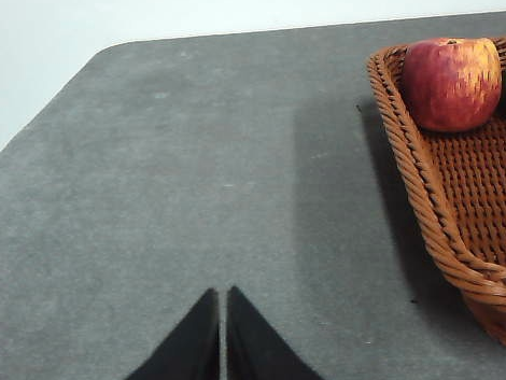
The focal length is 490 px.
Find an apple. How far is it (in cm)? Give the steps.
Pixel: (450, 75)
Opposite edges: (451, 38), (451, 131)
Apparent size = 131 - 38 = 93 px
Real size ≈ 6.7 cm
Depth = focal length · real size / apparent size = 490 · 6.7 / 93 = 35.3 cm
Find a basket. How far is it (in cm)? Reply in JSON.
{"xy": [479, 184], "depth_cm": 32.4}
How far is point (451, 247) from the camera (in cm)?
20.8
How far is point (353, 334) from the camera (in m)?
0.25
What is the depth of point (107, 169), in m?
0.42
